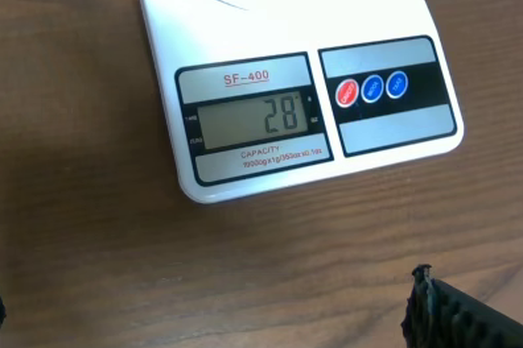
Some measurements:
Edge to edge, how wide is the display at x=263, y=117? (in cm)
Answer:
2.0
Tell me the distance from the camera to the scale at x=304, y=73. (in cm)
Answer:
21.0
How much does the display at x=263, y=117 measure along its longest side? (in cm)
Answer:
5.1
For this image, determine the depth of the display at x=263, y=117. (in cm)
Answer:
20.2
